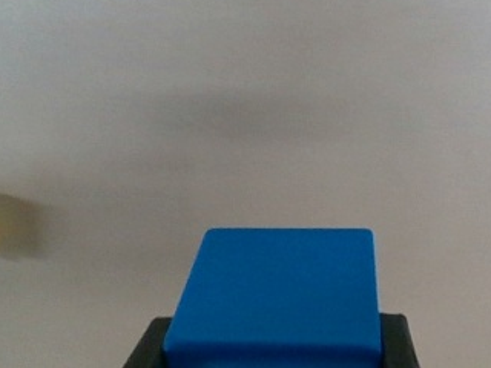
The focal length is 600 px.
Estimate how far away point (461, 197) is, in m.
0.429
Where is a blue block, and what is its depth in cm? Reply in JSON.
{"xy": [273, 338], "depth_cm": 13.4}
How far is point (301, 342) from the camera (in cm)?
13.3
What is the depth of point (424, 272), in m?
0.451
